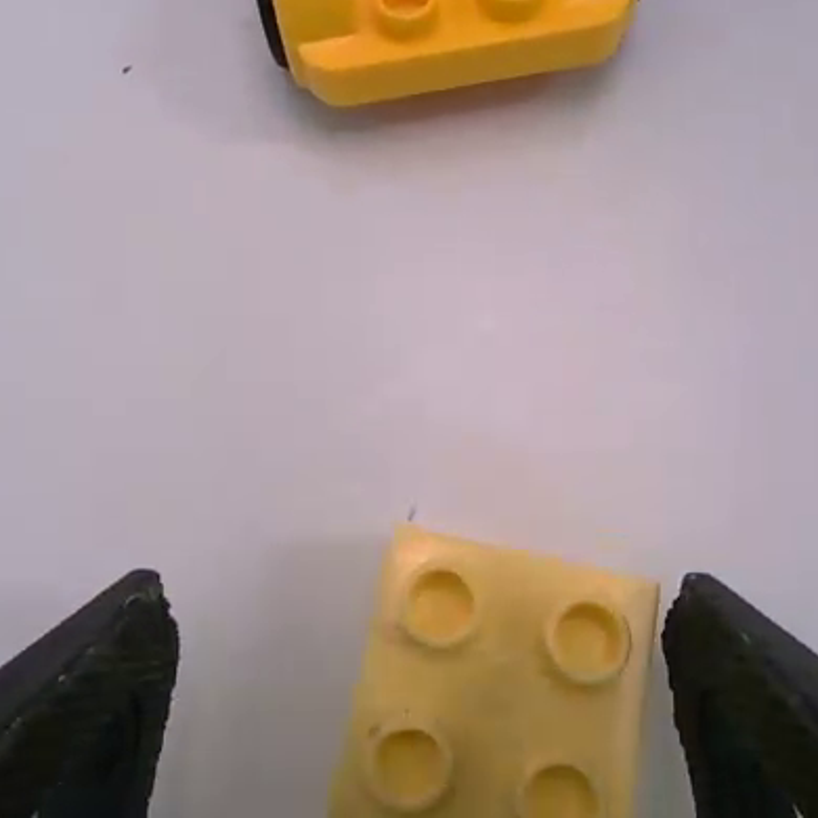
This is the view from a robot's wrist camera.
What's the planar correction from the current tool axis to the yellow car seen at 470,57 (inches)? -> 0.3in to the right and 2.1in up
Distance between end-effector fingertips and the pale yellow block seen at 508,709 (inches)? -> roughly 0.6in
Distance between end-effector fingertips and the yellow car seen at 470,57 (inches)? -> roughly 3.1in
